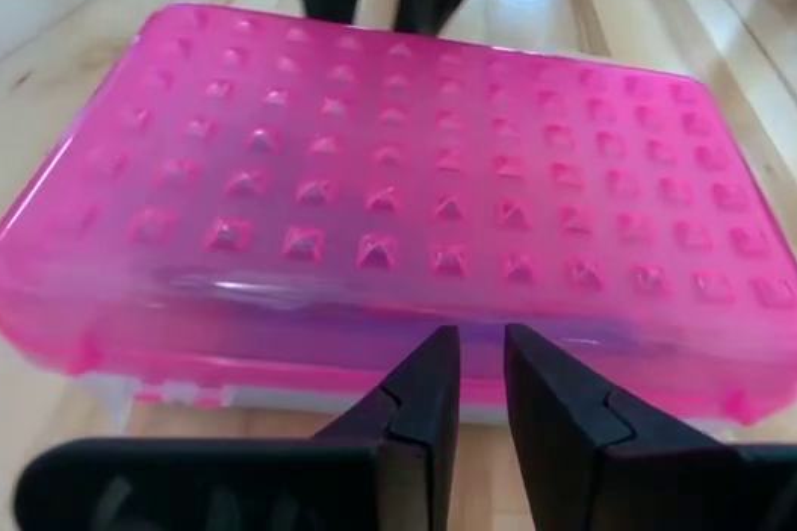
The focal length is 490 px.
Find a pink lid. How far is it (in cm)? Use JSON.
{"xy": [322, 188], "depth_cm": 12.4}
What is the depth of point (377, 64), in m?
0.16
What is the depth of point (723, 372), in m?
0.12
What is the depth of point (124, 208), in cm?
11.2
